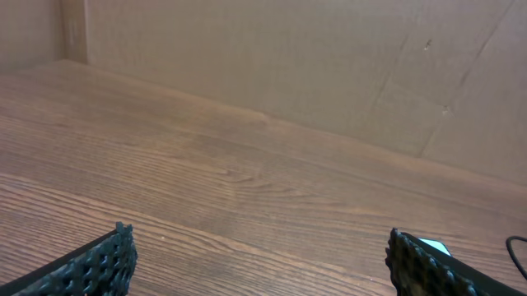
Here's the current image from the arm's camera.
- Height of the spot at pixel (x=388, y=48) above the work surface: 7.9 inches
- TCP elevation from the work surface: 6.6 inches
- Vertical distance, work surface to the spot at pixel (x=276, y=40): 6.3 inches
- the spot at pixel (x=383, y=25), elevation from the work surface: 9.4 inches
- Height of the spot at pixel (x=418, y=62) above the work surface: 7.5 inches
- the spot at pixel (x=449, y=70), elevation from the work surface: 7.5 inches
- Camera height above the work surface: 9.6 inches
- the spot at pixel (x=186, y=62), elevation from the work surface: 2.6 inches
